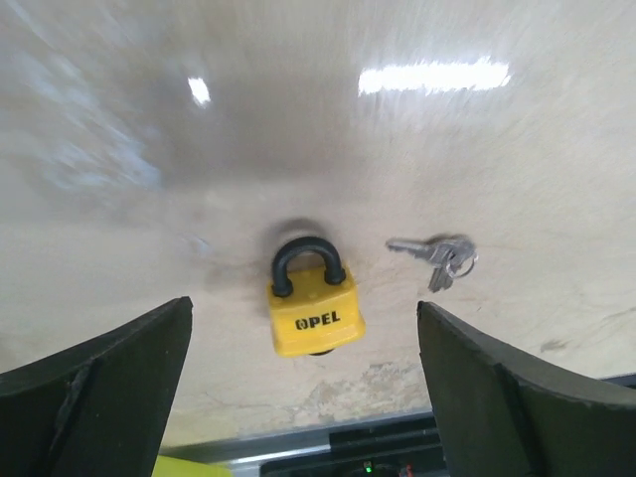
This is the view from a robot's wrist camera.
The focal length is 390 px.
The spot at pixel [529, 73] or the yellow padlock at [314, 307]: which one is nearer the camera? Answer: The spot at pixel [529, 73].
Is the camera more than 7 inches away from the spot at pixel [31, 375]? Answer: No.
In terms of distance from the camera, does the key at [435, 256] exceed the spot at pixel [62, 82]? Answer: Yes.
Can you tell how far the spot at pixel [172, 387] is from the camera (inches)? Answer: 5.0 inches.
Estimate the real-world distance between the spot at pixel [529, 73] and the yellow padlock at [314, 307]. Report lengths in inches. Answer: 5.3 inches.
